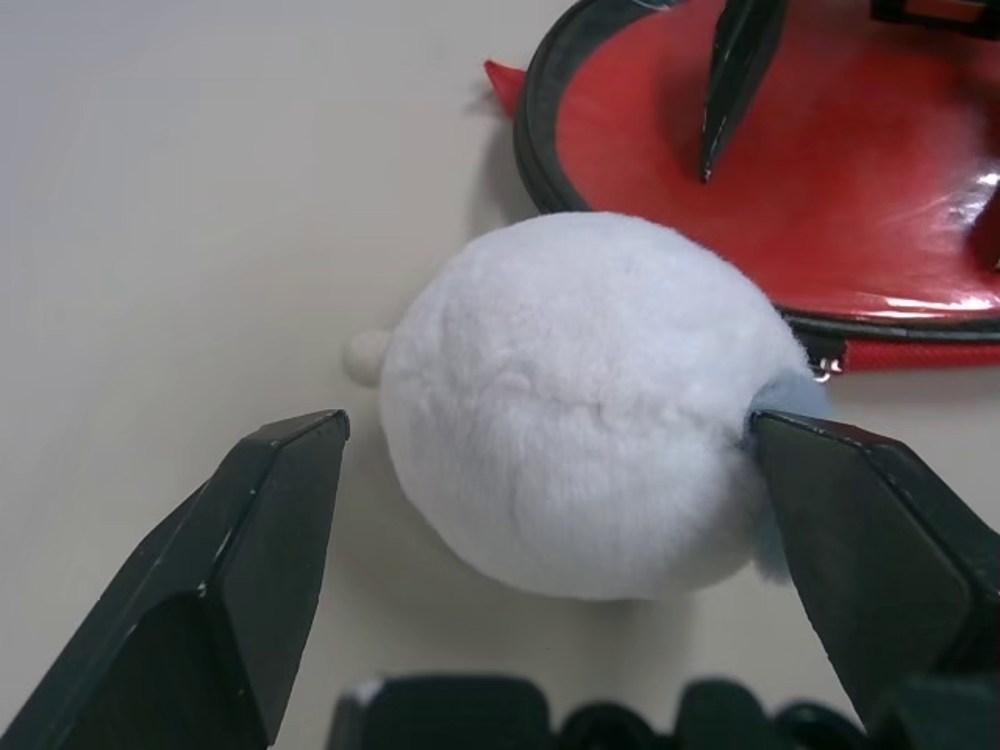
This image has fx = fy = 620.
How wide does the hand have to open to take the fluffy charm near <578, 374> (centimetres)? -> Around 6.9 cm
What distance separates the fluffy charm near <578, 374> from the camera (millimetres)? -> Around 90 mm
